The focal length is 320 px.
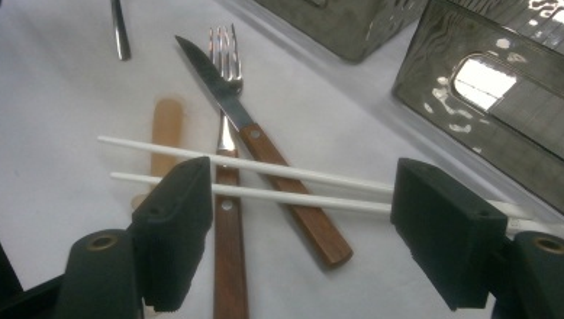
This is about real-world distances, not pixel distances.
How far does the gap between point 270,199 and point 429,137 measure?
11.8cm

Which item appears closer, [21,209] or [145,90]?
[21,209]

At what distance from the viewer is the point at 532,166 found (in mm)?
177

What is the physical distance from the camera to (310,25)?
24.6 cm

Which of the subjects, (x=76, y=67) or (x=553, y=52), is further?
(x=76, y=67)

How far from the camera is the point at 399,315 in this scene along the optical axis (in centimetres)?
15.5

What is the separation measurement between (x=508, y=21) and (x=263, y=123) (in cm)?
23.9

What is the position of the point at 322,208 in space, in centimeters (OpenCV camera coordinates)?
(2.3, 2.8, 18.3)

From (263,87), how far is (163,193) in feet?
0.540

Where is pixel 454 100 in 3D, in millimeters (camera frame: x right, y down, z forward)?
(103, -35, 190)

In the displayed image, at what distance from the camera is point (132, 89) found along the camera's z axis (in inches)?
8.88

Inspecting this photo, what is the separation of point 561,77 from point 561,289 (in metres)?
0.132

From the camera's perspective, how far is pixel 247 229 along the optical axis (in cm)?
17.5

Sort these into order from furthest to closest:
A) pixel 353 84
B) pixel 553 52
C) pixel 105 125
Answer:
pixel 353 84 → pixel 105 125 → pixel 553 52

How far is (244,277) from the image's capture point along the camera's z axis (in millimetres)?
153

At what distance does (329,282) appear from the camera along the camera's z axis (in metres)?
0.162

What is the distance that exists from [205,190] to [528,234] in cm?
7.8

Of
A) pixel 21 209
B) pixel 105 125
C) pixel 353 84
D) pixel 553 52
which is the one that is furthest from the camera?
pixel 353 84

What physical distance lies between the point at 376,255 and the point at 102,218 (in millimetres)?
153

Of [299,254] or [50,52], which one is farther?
[50,52]

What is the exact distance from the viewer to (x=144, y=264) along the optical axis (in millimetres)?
67

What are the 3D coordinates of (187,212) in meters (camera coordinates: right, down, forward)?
(-0.023, 0.013, 0.077)

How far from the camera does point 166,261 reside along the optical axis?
6.7 cm
